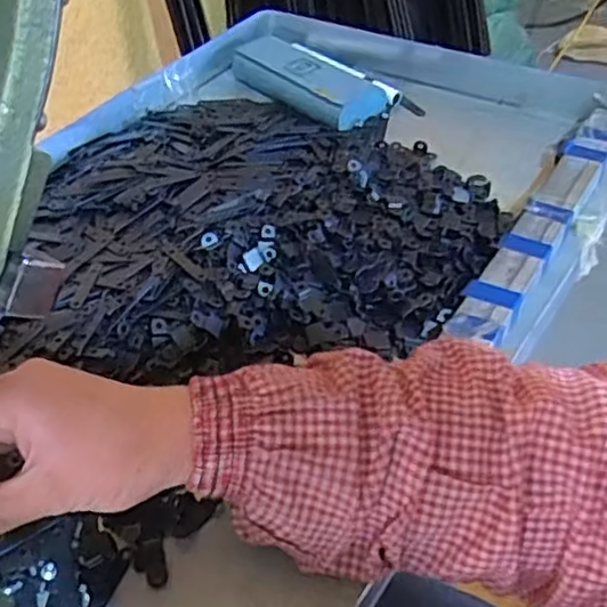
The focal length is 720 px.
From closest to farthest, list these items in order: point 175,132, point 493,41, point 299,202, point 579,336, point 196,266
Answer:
point 196,266 → point 299,202 → point 175,132 → point 579,336 → point 493,41

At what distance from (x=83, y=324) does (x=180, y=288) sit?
0.071 m

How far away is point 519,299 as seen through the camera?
1.566ft

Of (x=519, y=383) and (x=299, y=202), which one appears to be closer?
(x=519, y=383)

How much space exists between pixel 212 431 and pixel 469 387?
12.5cm

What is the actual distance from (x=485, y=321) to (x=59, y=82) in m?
1.294

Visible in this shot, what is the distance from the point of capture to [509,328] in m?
0.469

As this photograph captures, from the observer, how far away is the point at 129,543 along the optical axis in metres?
0.370

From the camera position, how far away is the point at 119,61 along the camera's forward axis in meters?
1.580

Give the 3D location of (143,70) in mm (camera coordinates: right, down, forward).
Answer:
(-374, -543, 1654)

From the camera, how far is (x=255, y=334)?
18.36 inches

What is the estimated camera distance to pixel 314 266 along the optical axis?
0.505 m

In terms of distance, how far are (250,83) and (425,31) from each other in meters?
1.255

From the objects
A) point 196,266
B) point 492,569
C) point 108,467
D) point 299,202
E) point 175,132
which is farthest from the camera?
point 175,132

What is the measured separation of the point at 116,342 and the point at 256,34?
17.28 inches

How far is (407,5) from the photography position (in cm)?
176.8

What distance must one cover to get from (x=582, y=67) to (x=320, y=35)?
1862 millimetres

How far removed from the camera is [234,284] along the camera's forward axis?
1.615 feet

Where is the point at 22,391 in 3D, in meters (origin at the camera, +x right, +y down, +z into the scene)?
(-0.119, 0.037, 0.294)

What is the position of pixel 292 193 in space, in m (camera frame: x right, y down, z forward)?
(-0.010, -0.087, 0.573)

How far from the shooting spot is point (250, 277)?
497 mm

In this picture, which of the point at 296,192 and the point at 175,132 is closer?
the point at 296,192
